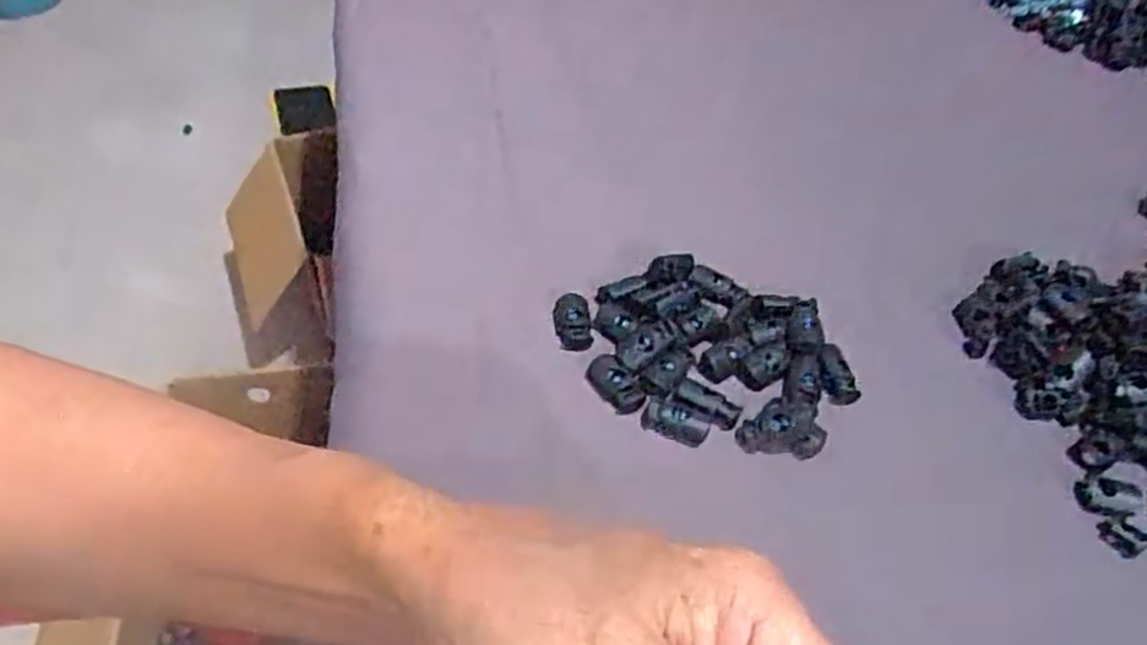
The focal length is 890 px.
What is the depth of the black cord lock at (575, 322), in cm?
39.9
